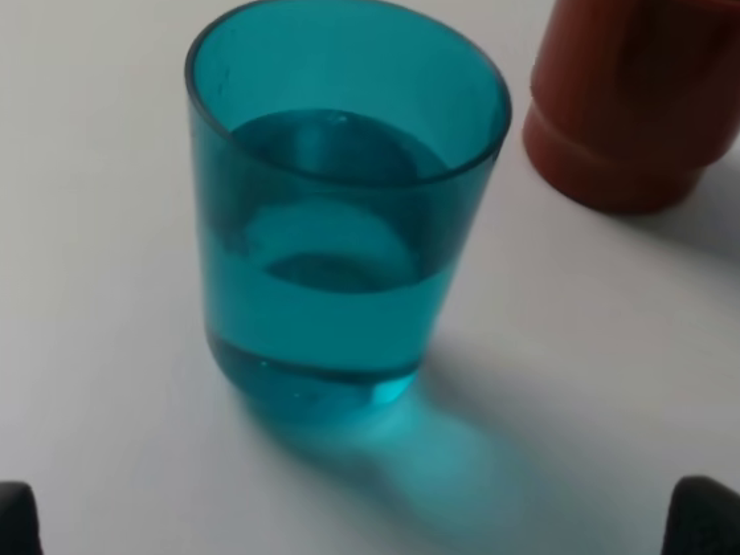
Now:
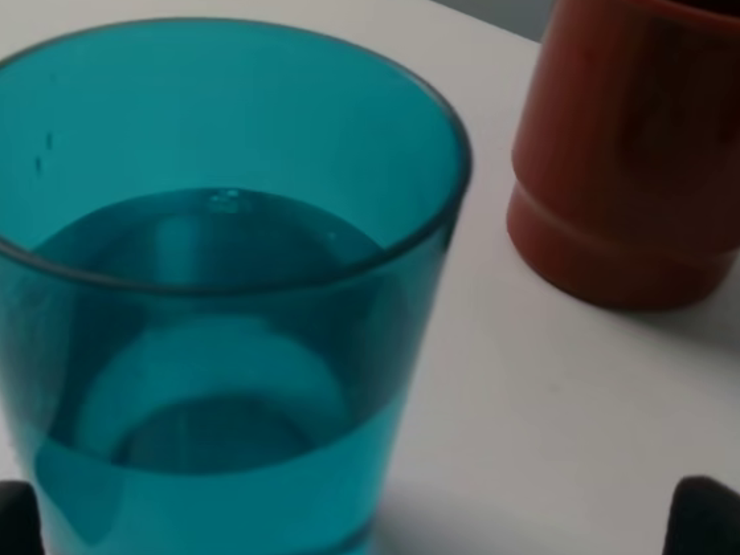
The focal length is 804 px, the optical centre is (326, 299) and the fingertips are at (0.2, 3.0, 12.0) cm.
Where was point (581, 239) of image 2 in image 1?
[583, 154]
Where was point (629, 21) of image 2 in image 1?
out of view
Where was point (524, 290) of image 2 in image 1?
[536, 195]
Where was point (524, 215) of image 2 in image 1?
[537, 132]
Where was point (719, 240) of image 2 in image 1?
[694, 157]
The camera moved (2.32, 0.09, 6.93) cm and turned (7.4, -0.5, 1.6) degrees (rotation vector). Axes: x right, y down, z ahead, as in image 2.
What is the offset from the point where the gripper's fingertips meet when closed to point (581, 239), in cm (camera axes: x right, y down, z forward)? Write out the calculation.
Same point in image 1: (583, 154)
Lens distortion: small, but the parallax is too slight for a reliable depth
Depth ≈ 23.4 cm
Right of the camera = (x - centre x) × depth / focal length = (581 - 326) × 23.4 / 804 = 7.4 cm
Down from the camera = (y - centre y) × depth / focal length = (239 - 299) × 23.4 / 804 = -1.7 cm
From the fingertips = (right, down, depth) - fingertips = (7.4, -1.7, 23.4) - (0.2, 3.0, 12.0) = (7.2, -4.7, 11.4) cm
Would the fingertips close on that exact spot? no
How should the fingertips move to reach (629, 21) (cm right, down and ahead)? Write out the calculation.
Same point in image 1: out of view, so can't triangulate
Depth ≈ 19.0 cm
Right of the camera = (x - centre x) × depth / focal length = (629 - 326) × 19.0 / 804 = 7.2 cm
Down from the camera = (y - centre y) × depth / focal length = (21 - 299) × 19.0 / 804 = -6.6 cm
From the fingertips = (right, down, depth) - fingertips = (7.2, -6.6, 19.0) - (0.2, 3.0, 12.0) = (7.0, -9.6, 7.0) cm
Would the fingertips close on that exact spot? no
